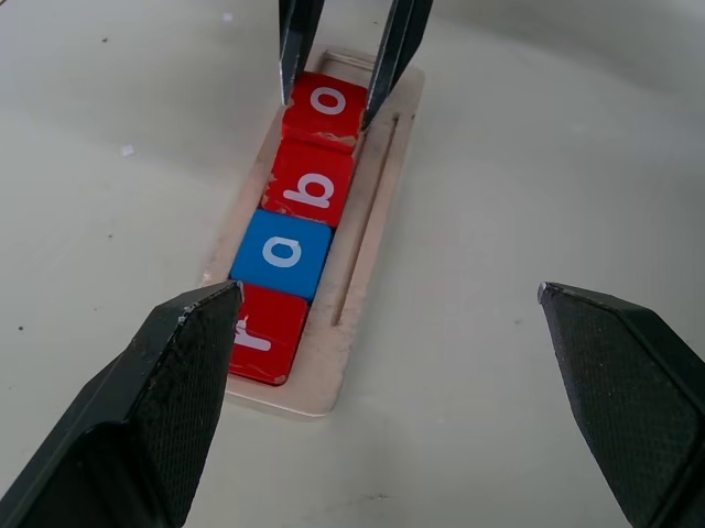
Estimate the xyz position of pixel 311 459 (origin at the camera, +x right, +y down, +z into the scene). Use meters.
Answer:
(-0.013, 0.064, 0.142)

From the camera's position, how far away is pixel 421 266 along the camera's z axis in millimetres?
174

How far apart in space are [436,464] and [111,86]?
0.213m

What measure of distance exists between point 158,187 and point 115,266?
0.125 ft

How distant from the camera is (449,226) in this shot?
0.600 ft

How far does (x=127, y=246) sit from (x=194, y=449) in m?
0.120

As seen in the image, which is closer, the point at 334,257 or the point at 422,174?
the point at 334,257

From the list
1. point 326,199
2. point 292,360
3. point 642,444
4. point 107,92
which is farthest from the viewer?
point 107,92

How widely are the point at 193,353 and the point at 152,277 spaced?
0.339 feet

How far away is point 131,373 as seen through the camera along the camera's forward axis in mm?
62

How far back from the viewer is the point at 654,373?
0.065m

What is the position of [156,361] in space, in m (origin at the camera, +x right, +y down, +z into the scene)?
(-0.029, 0.014, 0.064)

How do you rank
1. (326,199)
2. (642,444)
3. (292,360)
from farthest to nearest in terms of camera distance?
(326,199)
(292,360)
(642,444)

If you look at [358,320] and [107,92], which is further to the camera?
[107,92]

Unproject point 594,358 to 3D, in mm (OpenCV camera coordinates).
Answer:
(45, 17, 80)

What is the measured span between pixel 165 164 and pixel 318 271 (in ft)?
0.282

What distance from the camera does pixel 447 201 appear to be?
0.188m

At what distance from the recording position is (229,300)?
0.094 m

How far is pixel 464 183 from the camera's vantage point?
0.632 ft

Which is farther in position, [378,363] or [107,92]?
[107,92]

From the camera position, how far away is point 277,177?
0.568 ft

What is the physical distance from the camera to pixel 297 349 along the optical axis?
15.2cm

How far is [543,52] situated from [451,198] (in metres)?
0.115
